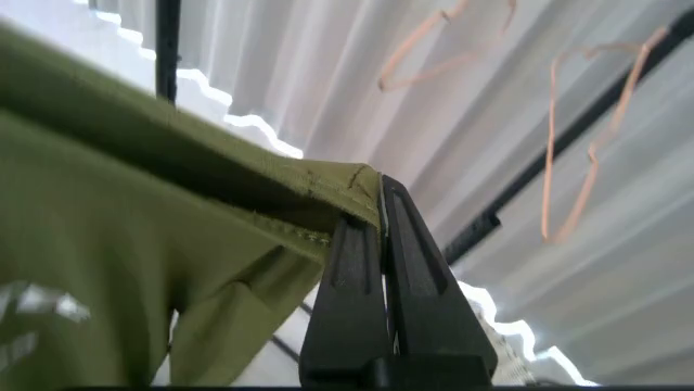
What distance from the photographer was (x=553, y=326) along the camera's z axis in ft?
4.413

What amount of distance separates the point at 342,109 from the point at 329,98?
2.52 inches

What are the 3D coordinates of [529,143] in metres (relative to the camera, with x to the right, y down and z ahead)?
(0.569, -0.159, 1.067)

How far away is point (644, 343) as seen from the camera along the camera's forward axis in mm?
1204

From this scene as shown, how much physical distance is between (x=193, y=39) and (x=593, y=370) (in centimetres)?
216.7

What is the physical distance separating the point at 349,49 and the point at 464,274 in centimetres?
97.7

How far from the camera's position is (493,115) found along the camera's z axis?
3.564 ft

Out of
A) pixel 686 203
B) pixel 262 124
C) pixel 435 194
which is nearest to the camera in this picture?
pixel 686 203

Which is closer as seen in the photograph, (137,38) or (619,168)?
(619,168)

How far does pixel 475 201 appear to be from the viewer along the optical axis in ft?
4.098

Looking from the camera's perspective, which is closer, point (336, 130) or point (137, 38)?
point (336, 130)

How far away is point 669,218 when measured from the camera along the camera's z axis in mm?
993

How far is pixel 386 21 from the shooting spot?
1.110 meters

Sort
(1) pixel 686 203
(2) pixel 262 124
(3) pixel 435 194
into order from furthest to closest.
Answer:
(2) pixel 262 124
(3) pixel 435 194
(1) pixel 686 203

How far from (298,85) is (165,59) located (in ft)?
2.275

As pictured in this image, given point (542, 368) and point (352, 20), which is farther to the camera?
point (542, 368)

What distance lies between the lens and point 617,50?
2.858 ft

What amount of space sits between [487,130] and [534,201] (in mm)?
283

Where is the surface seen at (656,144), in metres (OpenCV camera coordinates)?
(0.841, -0.137, 0.930)

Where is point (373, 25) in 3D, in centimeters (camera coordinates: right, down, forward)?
(9.9, -55.0, 113.3)

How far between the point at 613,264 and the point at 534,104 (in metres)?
0.590

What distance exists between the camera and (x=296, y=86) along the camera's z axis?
1413 millimetres

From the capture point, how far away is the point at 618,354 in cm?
127.3
